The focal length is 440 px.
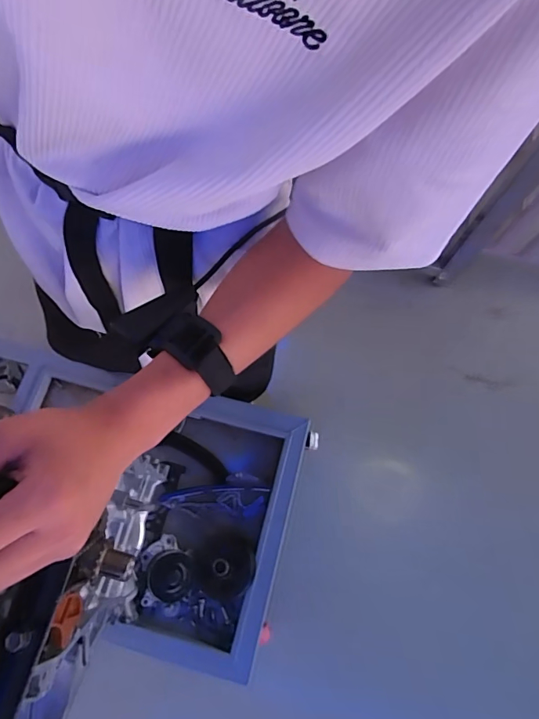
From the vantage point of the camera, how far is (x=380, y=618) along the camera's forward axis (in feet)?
4.838

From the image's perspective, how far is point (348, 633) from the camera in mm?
1545

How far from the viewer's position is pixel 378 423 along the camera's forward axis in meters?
1.500

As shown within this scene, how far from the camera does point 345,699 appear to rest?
59.19 inches

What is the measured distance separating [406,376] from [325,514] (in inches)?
26.01

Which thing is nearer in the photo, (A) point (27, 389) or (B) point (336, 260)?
(B) point (336, 260)

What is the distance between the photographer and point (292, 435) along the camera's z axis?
3.640 ft

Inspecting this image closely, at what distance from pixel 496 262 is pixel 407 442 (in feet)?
2.044

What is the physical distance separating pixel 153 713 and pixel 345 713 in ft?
2.378

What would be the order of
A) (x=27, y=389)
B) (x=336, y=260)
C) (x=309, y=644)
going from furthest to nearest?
(x=309, y=644) → (x=27, y=389) → (x=336, y=260)

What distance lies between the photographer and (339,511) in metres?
1.621

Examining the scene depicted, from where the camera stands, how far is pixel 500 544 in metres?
1.047

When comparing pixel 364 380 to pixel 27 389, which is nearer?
pixel 27 389

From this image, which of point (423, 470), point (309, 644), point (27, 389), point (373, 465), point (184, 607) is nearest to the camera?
point (184, 607)

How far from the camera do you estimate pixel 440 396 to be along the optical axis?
52.78 inches

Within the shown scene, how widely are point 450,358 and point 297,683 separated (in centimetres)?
130.5

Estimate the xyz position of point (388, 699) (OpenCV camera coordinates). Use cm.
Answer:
(38.1, 109.0, 141.3)

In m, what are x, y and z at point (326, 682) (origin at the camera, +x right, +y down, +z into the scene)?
(0.201, 1.144, 1.558)

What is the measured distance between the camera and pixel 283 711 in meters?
1.601

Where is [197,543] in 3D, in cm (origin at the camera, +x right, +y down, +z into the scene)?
(-17.0, 43.5, 104.1)

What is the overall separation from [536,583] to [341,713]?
3.169 feet

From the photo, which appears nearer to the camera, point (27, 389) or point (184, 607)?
point (184, 607)

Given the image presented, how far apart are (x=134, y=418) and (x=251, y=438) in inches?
36.82
